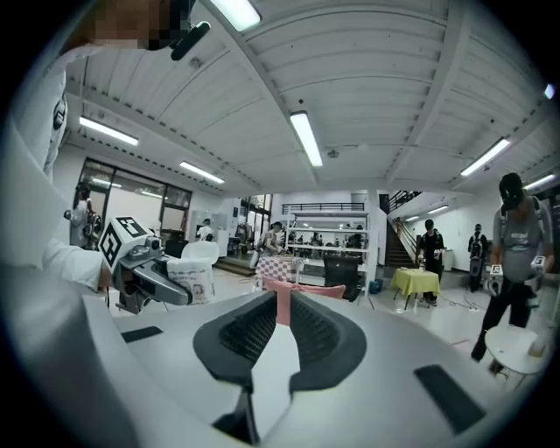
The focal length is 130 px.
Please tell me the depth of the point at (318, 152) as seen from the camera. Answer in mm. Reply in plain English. The range from the camera to the point at (318, 152) is 2022 mm.
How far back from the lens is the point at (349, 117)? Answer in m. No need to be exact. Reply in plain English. The depth of the point at (349, 117) is 1.62 m.
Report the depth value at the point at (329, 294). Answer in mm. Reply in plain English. In this image, the depth of the point at (329, 294) is roughly 853 mm.
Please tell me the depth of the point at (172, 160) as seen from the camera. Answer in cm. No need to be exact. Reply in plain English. The depth of the point at (172, 160) is 303 cm.
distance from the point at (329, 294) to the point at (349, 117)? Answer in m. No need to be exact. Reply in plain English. The distance of the point at (329, 294) from the point at (349, 117) is about 2.45 m.
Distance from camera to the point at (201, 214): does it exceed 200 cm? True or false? true
